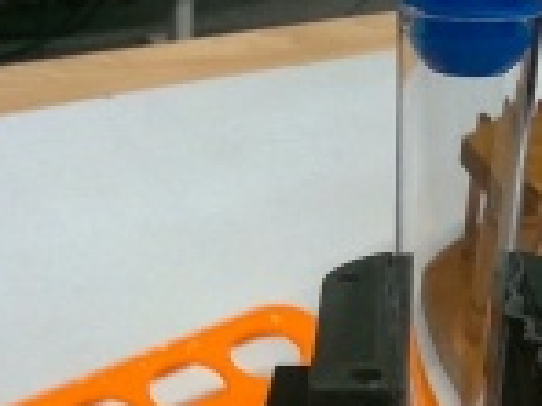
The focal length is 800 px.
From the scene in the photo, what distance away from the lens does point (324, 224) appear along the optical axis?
341 millimetres

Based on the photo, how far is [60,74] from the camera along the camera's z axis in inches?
19.38

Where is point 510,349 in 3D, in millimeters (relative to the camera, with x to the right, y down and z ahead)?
(27, 17, 87)

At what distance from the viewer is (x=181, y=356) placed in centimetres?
19.7

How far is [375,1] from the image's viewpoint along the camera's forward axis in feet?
8.43

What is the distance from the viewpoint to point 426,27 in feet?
0.22

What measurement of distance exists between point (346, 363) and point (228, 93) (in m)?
0.37

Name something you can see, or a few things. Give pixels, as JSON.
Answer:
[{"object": "clear test tube", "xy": [459, 166]}]

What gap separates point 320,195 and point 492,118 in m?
0.29

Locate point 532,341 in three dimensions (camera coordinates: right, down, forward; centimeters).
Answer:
(2.8, 1.5, 8.1)

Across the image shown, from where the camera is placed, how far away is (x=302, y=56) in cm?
54.6

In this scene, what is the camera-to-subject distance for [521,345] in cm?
8.4

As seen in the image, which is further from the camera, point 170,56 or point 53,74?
point 170,56

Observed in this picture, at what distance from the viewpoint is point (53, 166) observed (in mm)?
365

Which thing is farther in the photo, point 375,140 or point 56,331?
point 375,140

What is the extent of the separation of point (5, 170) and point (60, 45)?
1.80m

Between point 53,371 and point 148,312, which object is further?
point 148,312

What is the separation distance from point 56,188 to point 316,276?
119 millimetres
